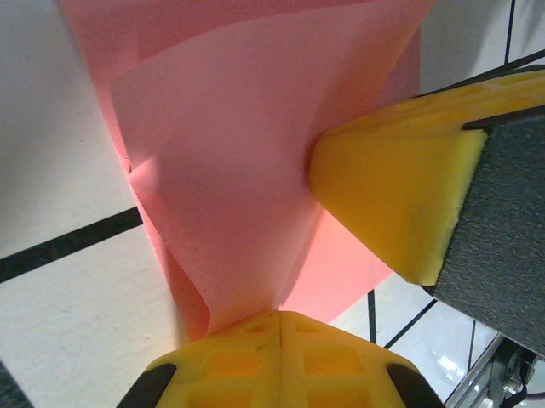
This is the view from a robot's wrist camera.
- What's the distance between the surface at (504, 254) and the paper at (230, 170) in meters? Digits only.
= 0.057
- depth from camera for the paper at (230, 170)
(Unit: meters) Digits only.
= 0.075
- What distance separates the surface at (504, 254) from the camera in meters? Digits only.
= 0.063
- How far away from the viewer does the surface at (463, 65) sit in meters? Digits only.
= 0.127
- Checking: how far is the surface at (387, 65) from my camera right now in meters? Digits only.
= 0.100
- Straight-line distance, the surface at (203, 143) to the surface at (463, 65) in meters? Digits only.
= 0.112
